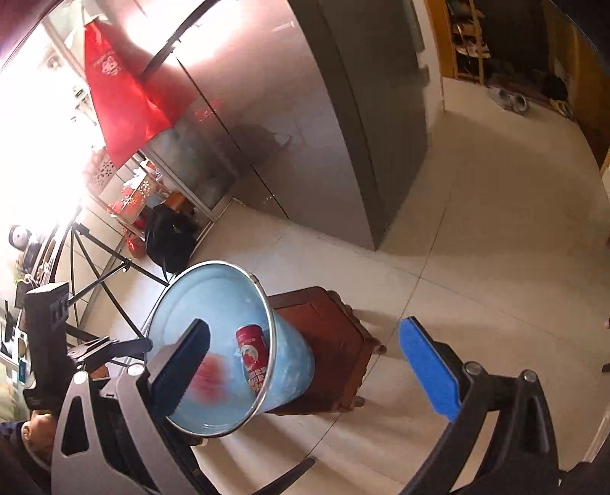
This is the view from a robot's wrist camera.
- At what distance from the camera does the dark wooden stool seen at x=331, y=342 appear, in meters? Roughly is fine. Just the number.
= 0.43
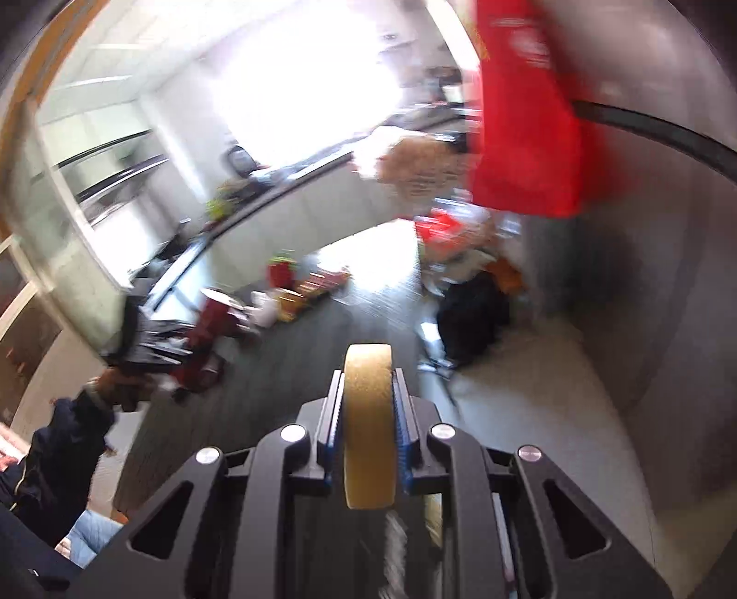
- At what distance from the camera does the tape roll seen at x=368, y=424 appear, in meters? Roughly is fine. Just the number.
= 0.10
